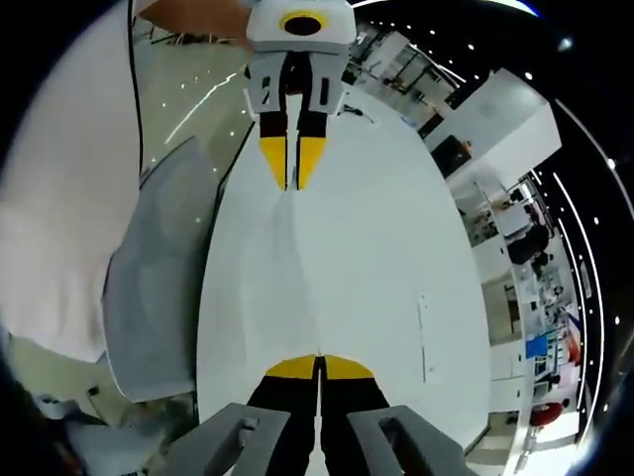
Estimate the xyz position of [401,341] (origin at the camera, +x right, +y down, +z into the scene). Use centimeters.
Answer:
(22.2, 23.0, 48.9)

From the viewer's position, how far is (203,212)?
1.289 feet

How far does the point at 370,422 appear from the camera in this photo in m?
0.05

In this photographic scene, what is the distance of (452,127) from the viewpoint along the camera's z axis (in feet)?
7.30

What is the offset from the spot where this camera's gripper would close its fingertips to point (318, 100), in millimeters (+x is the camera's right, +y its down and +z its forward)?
(-11, -180, 8)

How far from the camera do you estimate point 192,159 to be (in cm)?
32.5

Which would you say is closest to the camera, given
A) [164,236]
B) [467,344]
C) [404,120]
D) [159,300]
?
[159,300]

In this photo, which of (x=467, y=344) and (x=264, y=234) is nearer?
(x=264, y=234)

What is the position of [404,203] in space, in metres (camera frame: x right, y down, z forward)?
(0.338, -0.198, 0.749)

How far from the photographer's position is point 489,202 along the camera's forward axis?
1.87 m

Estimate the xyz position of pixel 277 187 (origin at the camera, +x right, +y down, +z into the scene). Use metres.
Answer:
(-0.101, -0.170, 0.508)

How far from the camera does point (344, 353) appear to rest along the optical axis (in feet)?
1.35

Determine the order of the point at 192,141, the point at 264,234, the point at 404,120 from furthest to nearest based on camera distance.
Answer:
the point at 404,120, the point at 264,234, the point at 192,141

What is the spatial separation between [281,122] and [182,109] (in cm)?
292.2

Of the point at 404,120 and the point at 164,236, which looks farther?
the point at 404,120

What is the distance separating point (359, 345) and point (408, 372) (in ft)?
0.62

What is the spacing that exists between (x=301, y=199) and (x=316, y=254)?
152 millimetres

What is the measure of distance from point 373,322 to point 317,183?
403 mm

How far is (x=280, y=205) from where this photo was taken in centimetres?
49.0

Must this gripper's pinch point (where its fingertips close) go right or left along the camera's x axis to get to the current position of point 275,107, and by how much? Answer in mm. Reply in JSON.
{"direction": "left", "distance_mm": 45}

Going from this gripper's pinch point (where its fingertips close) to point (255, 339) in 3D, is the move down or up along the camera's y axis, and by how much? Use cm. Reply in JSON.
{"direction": "down", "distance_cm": 10.0}

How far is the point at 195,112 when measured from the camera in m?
1.83

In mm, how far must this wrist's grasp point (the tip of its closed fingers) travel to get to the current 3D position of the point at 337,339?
318

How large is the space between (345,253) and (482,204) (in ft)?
10.48

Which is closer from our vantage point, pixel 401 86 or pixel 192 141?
pixel 192 141

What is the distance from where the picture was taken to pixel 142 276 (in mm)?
220

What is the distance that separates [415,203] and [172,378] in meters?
0.94
